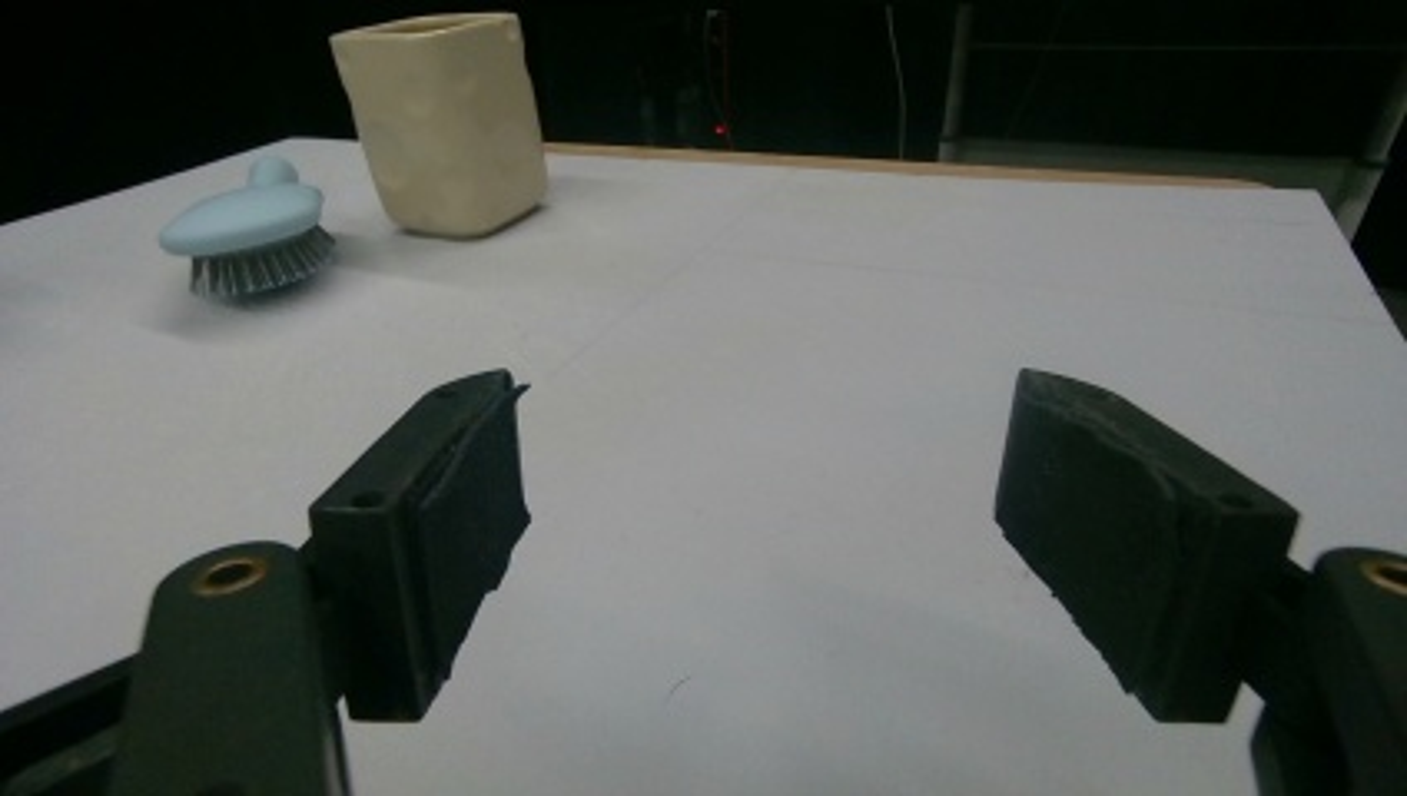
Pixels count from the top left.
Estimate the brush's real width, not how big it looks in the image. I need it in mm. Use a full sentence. From the image, the width of the brush is estimated at 53 mm.
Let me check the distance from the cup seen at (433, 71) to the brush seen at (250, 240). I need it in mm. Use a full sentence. In the real scene, the cup seen at (433, 71) and the brush seen at (250, 240) are separated by 119 mm, point to point.
